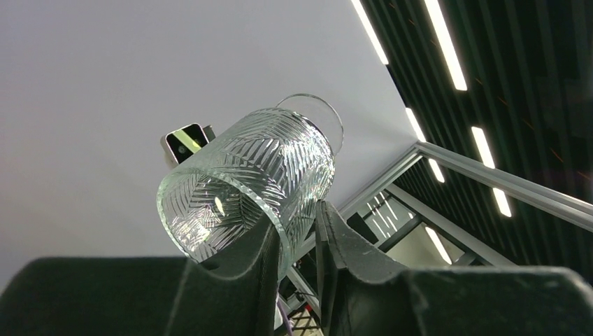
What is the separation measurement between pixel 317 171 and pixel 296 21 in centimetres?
57.3

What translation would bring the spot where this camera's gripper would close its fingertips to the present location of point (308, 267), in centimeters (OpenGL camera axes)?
(2.4, -30.3, -83.4)

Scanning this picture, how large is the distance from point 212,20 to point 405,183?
4348mm

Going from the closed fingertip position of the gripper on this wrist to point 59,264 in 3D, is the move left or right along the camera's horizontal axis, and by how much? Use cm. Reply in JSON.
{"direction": "left", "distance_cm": 2.7}

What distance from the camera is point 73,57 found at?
0.542 metres

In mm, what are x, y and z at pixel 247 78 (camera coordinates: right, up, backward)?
(-114, 191, -646)

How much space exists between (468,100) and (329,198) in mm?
2116

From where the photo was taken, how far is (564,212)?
516 mm

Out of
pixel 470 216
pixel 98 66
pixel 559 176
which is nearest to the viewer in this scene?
pixel 98 66

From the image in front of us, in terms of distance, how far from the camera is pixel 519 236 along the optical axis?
3060 millimetres

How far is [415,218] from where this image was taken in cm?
431.5

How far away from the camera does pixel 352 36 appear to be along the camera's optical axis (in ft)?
2.236

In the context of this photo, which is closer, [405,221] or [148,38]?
[148,38]

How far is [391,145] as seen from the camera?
2.707ft

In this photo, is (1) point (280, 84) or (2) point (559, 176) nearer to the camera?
(1) point (280, 84)

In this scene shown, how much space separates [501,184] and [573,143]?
1772 millimetres

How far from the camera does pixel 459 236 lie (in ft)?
12.428

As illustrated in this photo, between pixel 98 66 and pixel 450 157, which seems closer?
pixel 98 66

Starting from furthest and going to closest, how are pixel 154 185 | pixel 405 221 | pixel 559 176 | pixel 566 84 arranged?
pixel 405 221, pixel 559 176, pixel 566 84, pixel 154 185

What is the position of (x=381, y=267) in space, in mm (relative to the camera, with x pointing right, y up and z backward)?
(19, -23, -70)

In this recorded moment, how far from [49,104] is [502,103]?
2514 millimetres

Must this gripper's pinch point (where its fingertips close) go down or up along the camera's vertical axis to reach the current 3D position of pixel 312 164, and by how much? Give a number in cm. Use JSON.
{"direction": "up", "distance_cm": 2.1}

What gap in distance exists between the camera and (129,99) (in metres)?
0.593

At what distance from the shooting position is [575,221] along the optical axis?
19.82 inches

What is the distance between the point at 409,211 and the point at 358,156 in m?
3.945

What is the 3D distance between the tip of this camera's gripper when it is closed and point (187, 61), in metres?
0.556

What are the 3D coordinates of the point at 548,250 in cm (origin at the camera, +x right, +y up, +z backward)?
(231.3, -77.5, -279.4)
